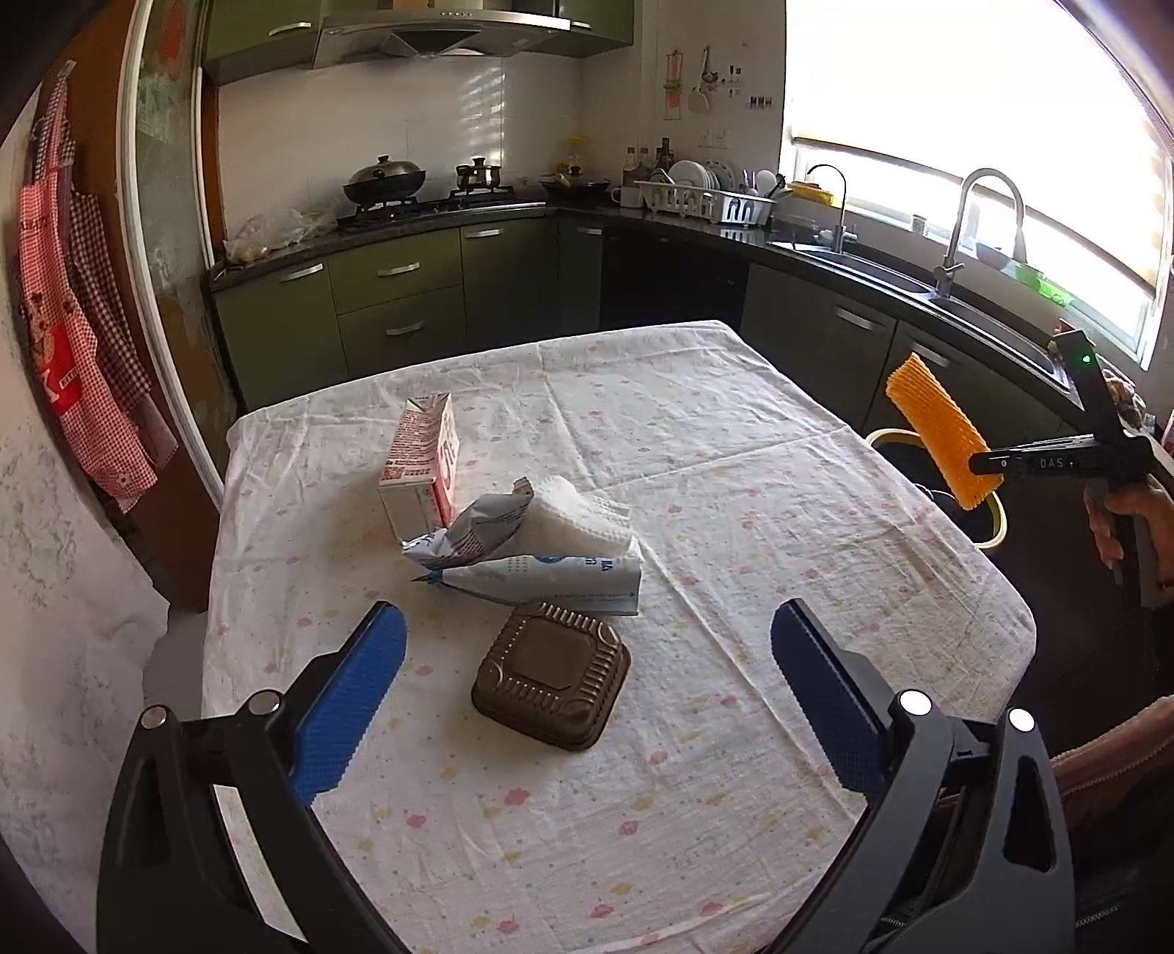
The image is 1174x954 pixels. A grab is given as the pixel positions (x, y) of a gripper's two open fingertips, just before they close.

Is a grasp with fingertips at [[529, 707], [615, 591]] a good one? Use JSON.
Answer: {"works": false, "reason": "finger_hits_object"}

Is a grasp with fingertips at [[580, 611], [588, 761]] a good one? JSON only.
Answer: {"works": false, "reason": "blocked"}

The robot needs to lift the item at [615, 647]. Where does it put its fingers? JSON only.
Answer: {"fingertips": [[481, 649], [634, 709]]}

